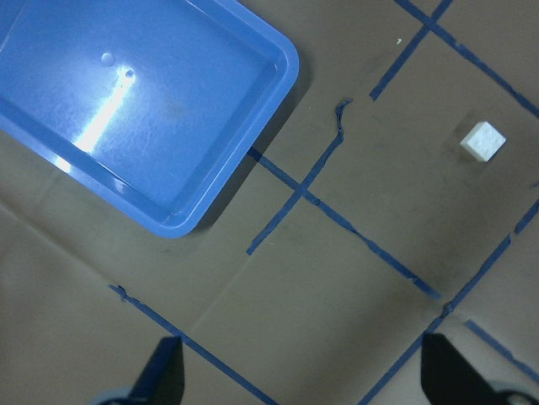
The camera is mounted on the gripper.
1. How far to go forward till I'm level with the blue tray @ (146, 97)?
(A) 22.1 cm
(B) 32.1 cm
(B) 32.1 cm
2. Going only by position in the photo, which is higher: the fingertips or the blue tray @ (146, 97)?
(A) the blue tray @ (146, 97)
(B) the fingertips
(A) the blue tray @ (146, 97)
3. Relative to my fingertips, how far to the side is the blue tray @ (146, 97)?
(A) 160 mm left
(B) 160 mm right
(A) 160 mm left
